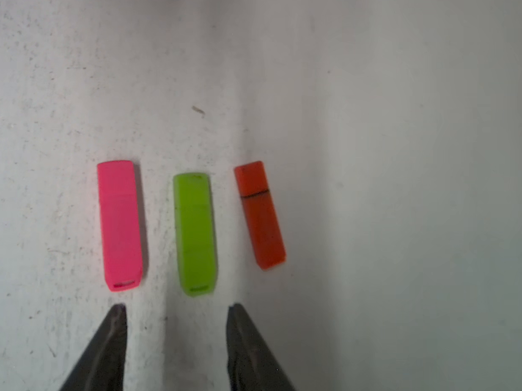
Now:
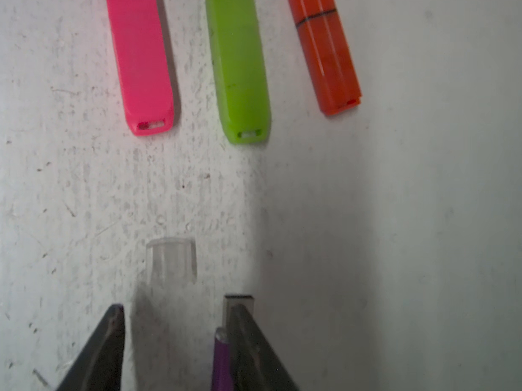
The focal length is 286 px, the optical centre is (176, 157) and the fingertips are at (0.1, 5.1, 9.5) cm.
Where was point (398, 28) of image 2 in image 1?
[318, 195]
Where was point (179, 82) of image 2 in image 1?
[149, 242]
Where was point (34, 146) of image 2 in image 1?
[29, 297]
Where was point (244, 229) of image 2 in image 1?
[192, 363]
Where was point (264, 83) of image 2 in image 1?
[212, 249]
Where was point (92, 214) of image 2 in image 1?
[69, 354]
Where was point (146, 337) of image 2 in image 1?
out of view
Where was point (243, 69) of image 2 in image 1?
[197, 238]
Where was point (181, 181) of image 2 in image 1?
[144, 324]
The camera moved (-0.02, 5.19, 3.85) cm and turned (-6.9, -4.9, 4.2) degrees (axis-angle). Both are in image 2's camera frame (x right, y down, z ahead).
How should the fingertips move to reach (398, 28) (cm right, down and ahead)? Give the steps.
In image 1: (318, 195)
Lens distortion: small, but non-square pixels can throw off triangulation
Estimated depth ≈ 13.6 cm
Right of the camera ≈ 10.6 cm
Down from the camera ≈ -5.8 cm
From the fingertips = (right, down, depth) − fingertips = (10.6, -5.8, 13.6) − (0.1, 5.1, 9.5) = (10.5, -10.9, 4.1) cm
Between the fingers? no
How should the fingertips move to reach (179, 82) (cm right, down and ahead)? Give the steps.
In image 1: (149, 242)
Lens distortion: small, but non-square pixels can throw off triangulation
Estimated depth ≈ 11.5 cm
Right of the camera ≈ 0.1 cm
Down from the camera ≈ -2.8 cm
From the fingertips = (right, down, depth) − fingertips = (0.1, -2.8, 11.5) − (0.1, 5.1, 9.5) = (0.0, -7.9, 2.0) cm
Between the fingers? no
